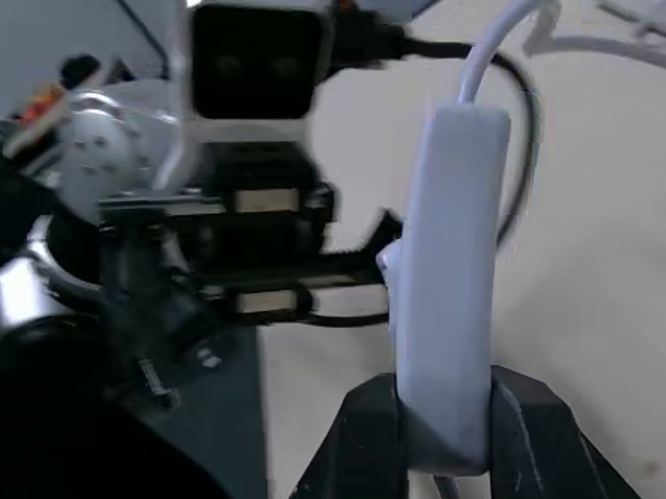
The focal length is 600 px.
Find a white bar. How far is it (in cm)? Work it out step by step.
Pixel: (445, 314)
Edge pixels: (431, 470), (454, 106)
Size in the image = √((454 − 431)² + (470 − 106)²) = 365 px
Actual size ≈ 5.7 cm
Distance from the camera = focal length × actual size ÷ size in the image = 600 × 5.7 ÷ 365 = 9.4 cm
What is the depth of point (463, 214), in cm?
9.0
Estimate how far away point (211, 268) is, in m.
0.196
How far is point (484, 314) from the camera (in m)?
0.086
